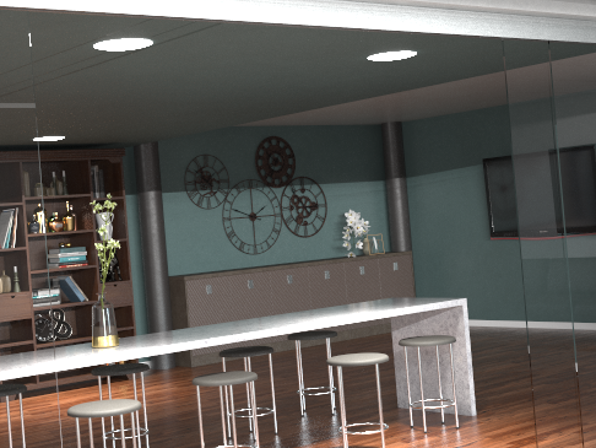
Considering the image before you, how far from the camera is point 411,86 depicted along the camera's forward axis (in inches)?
274

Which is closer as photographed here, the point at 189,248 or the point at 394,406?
the point at 394,406

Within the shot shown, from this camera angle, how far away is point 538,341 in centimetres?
430

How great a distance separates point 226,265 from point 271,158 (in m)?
1.23

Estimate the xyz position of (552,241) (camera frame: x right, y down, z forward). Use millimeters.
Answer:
(1007, 67, 4389)

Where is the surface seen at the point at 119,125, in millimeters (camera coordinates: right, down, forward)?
(-1298, -714, 7838)

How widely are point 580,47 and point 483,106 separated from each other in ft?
21.1

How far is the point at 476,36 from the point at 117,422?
4121 millimetres

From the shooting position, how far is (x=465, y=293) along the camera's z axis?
11518 millimetres

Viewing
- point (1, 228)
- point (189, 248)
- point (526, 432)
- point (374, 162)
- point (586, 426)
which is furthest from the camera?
point (374, 162)

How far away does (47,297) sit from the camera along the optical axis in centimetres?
293

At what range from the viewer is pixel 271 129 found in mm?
11057

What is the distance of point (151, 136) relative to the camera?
8.97 meters

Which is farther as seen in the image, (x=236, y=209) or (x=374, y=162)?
(x=374, y=162)

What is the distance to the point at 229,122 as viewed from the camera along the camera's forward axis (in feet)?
27.2

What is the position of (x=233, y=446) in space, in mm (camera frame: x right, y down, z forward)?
(-325, 1114, 5464)

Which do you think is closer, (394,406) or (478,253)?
(394,406)

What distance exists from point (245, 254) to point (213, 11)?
751 cm

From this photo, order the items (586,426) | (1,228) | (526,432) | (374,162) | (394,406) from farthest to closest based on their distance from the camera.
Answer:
(374,162)
(394,406)
(526,432)
(586,426)
(1,228)

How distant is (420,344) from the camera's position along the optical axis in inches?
241

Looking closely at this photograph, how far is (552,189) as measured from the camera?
441 cm

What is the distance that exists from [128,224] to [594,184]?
6006 millimetres

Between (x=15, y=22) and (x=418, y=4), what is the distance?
1548 mm
